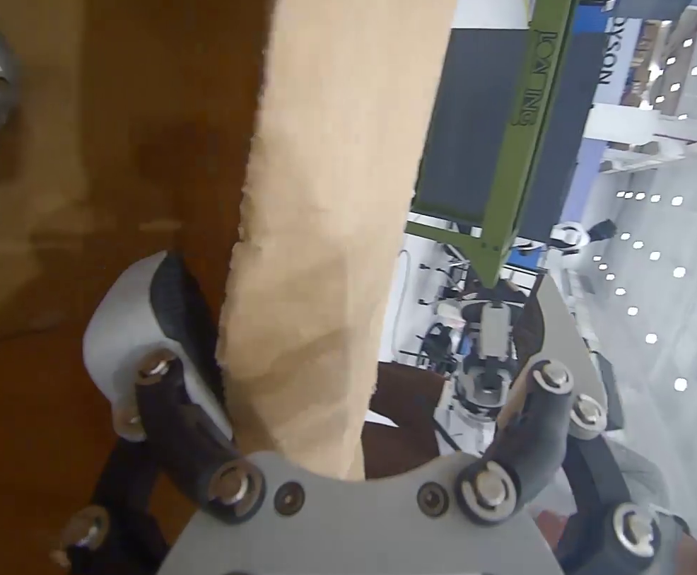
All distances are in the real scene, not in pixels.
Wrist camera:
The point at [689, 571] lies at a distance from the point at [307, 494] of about 101 cm.
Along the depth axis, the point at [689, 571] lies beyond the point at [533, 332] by 49 cm.
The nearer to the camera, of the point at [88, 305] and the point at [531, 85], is the point at [88, 305].
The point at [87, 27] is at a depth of 15 cm.
